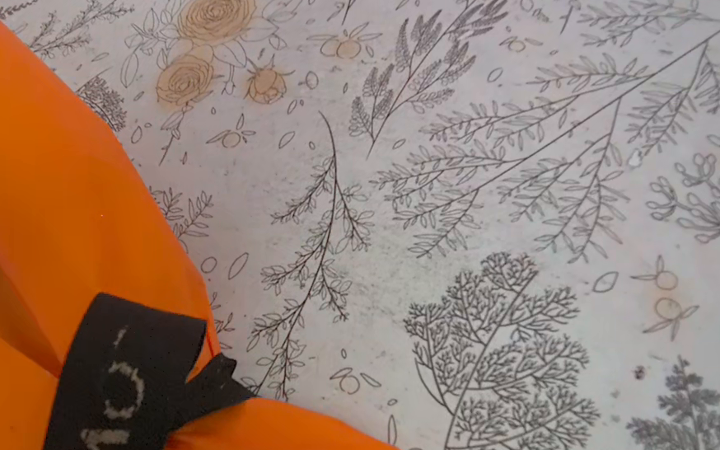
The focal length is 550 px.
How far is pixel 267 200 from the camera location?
0.211 meters

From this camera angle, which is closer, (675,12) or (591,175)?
(591,175)

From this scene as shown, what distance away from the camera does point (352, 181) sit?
0.698 ft

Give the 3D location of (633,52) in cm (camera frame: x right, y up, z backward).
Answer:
(10.0, 5.9, -23.4)

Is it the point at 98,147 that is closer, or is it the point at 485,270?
the point at 98,147

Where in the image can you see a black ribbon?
[100, 446]

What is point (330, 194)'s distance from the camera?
21.0 centimetres

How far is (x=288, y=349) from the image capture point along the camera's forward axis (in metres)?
0.180

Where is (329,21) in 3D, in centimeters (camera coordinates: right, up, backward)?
(-1.6, 8.4, -26.0)

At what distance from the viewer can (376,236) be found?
200 mm

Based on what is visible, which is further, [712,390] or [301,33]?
[301,33]

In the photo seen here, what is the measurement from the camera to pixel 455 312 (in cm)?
18.3

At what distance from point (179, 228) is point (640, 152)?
16.7cm

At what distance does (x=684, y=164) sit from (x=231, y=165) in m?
0.160

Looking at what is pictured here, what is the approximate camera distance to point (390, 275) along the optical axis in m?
0.191

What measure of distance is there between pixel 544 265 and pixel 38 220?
15.6cm

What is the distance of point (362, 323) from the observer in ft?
0.600

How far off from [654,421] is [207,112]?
191 mm
